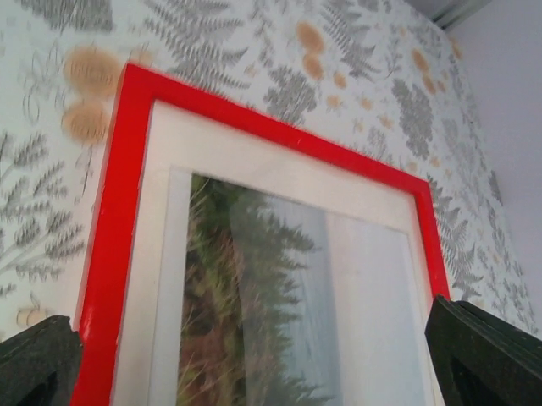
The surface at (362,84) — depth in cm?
approximately 44.2 centimetres
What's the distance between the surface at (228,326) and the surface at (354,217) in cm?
approximately 16.9 centimetres
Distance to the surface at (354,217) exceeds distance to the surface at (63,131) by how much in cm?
approximately 13.1 centimetres
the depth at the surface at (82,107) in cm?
approximately 22.7 centimetres
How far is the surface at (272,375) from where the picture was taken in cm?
approximately 23.9 centimetres
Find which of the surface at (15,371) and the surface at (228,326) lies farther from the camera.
the surface at (228,326)
